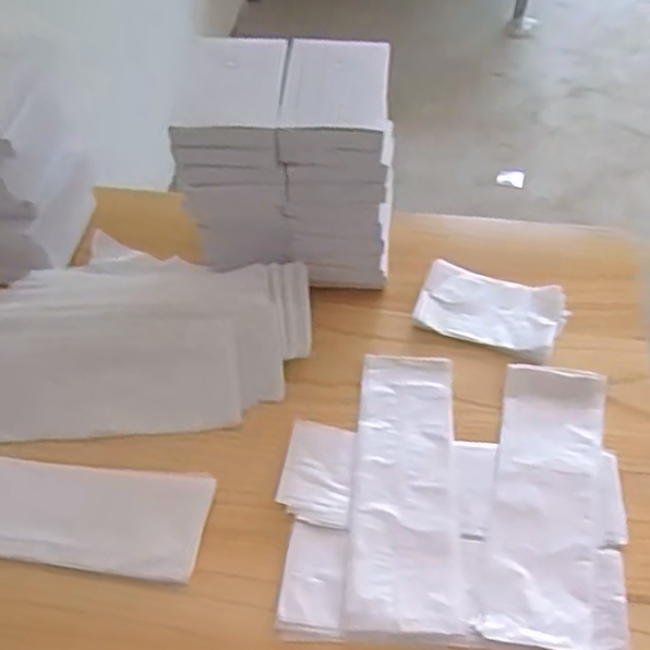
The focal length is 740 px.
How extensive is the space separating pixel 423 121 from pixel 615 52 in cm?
50.4

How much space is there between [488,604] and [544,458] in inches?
5.20

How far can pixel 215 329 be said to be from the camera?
2.106ft

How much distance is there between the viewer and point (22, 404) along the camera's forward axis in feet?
2.046

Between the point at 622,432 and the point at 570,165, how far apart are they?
997 mm

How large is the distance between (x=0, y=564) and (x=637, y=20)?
1.783 metres

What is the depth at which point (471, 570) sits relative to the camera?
52.8cm

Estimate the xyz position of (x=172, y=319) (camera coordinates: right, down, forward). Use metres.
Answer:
(-0.129, -0.004, 0.650)

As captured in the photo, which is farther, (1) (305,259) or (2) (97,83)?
(2) (97,83)

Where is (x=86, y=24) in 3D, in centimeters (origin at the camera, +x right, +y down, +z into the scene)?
(-37.8, -47.6, 127.3)

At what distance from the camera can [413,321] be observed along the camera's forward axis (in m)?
0.677

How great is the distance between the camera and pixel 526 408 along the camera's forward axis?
61.4cm

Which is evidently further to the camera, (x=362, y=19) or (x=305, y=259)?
(x=362, y=19)

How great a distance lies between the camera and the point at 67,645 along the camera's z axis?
1.658ft

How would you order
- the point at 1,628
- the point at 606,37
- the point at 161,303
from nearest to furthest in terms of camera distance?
the point at 1,628 → the point at 161,303 → the point at 606,37

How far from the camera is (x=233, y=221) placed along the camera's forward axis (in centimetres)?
65.6

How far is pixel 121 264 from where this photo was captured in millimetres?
715

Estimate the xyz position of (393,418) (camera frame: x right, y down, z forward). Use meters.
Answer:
(0.058, 0.079, 0.617)

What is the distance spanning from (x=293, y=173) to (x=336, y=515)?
0.278m

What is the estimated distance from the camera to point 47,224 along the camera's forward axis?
0.699m

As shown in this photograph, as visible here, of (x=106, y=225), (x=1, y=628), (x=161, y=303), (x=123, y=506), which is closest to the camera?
(x=1, y=628)

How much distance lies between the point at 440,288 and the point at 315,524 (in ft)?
0.853
